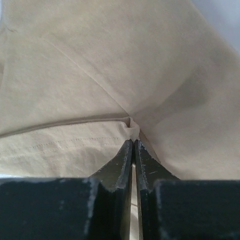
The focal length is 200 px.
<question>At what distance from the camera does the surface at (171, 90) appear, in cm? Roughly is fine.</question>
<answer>14 centimetres</answer>
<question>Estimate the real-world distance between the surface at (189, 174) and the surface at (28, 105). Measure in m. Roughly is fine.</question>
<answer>0.15 metres</answer>
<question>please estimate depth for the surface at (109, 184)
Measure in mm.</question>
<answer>69 millimetres</answer>
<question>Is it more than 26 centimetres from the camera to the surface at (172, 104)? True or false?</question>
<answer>false</answer>
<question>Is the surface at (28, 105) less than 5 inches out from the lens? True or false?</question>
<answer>false</answer>
